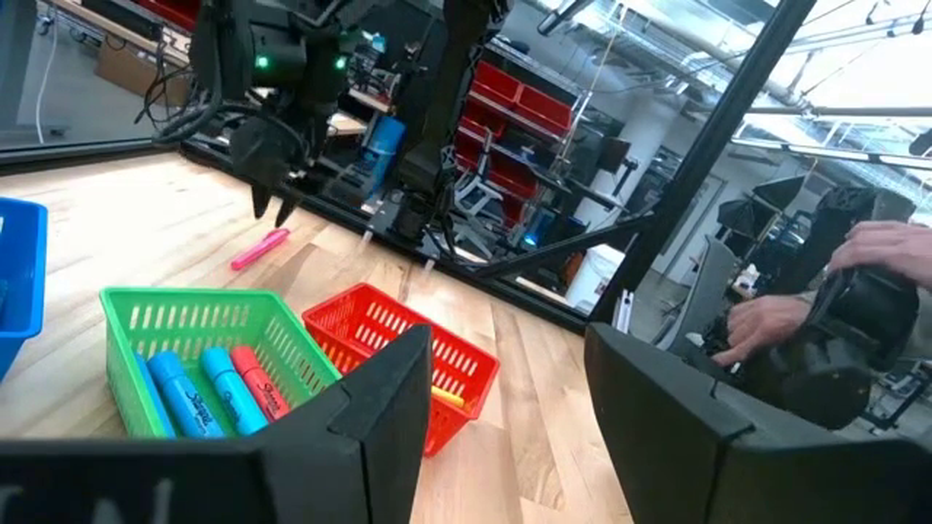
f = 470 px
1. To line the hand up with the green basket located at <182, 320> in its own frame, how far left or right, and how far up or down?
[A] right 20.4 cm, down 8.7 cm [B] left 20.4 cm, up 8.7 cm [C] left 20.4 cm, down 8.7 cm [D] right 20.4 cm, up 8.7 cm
C
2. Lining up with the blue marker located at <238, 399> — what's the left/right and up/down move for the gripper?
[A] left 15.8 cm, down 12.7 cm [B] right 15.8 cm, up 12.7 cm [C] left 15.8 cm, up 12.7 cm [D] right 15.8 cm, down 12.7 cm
A
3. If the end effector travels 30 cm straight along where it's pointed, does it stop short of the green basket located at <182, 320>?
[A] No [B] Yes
A
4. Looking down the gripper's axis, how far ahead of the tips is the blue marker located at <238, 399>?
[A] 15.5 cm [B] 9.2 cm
A
